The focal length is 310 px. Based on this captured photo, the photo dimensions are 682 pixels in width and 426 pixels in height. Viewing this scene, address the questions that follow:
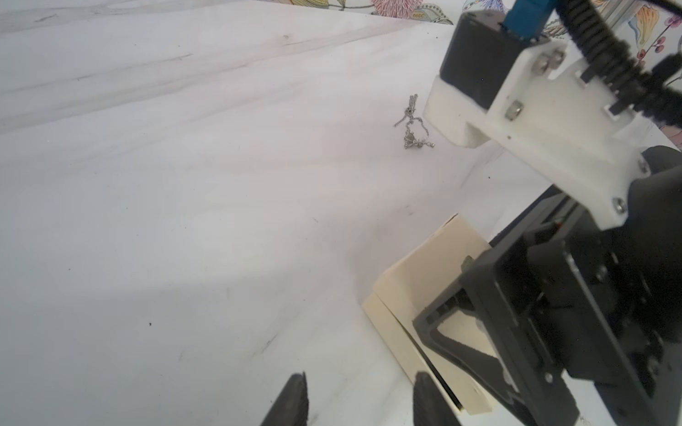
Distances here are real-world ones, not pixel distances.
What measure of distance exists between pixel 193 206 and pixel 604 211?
10.01 inches

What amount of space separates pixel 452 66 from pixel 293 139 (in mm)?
209

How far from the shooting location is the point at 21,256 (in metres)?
0.209

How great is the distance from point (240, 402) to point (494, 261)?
0.550ft

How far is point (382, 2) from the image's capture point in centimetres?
48.4

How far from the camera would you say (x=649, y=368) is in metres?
0.087

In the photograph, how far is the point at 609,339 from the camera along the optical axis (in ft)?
0.273

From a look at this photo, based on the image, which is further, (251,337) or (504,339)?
(251,337)

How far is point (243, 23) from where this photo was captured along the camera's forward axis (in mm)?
395

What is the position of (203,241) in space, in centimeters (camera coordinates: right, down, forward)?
(-10.0, 2.0, 23.6)

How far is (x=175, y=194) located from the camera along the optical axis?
0.828ft

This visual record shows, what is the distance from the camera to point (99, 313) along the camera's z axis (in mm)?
199

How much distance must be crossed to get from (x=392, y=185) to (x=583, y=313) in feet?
0.732

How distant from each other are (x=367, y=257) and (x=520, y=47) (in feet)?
0.581

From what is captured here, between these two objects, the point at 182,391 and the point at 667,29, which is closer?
the point at 182,391

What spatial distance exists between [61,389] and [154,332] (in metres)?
0.047

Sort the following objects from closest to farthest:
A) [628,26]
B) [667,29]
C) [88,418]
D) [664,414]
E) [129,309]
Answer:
[664,414] → [88,418] → [129,309] → [667,29] → [628,26]

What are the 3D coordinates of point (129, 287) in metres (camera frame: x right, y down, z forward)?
(-0.137, 0.046, 0.210)

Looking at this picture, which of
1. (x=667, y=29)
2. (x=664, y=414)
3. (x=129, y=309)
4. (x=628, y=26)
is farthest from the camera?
(x=628, y=26)

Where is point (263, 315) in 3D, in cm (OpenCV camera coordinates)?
(-5.2, 6.6, 21.5)

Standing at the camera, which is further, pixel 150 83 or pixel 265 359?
pixel 150 83

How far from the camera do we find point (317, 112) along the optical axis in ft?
1.102

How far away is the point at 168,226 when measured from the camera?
237mm
